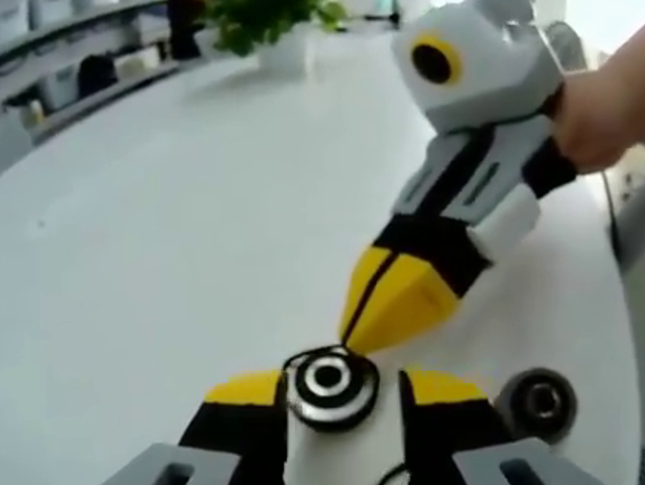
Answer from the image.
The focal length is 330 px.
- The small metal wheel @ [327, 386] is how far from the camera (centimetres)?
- 13.4 centimetres.
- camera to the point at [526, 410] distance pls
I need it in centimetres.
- 11.0 centimetres.
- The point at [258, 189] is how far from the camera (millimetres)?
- 308 millimetres.
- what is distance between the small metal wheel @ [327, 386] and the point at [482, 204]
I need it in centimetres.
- 10.0 centimetres.
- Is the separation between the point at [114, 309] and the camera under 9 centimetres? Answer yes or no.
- No.
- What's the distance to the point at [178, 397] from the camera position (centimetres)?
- 15.3 centimetres.
